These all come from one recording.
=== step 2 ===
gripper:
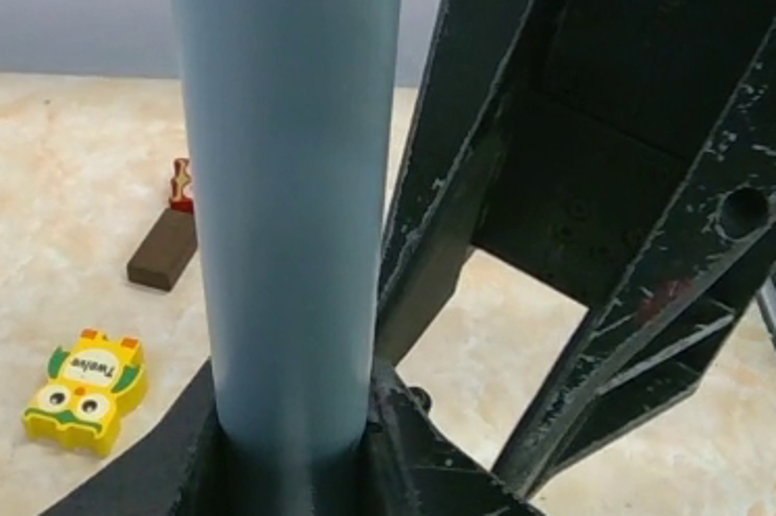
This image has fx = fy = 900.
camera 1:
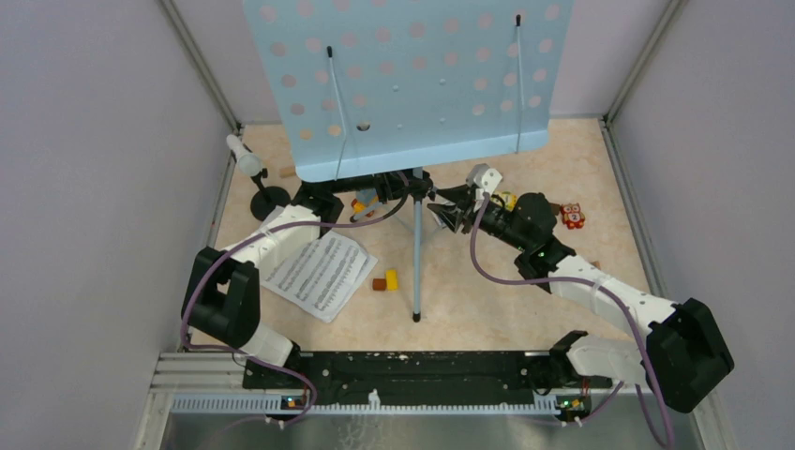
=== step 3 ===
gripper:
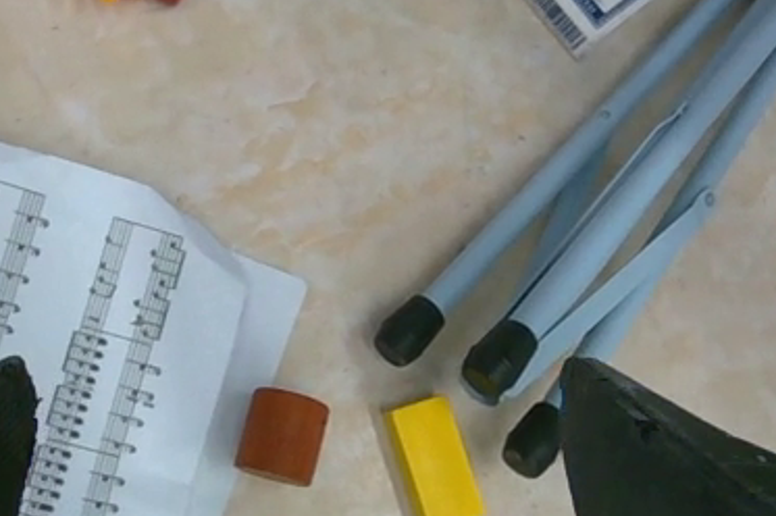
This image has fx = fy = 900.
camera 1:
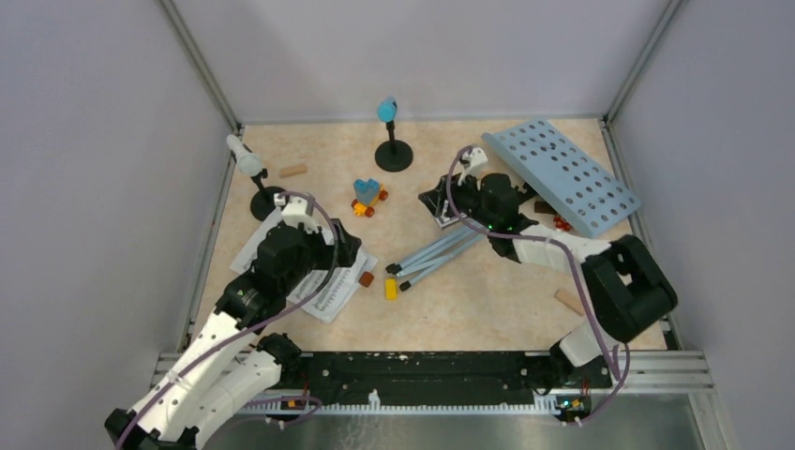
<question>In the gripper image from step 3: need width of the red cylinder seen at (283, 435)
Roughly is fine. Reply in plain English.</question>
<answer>For the red cylinder seen at (283, 435), the width is 3 centimetres.</answer>
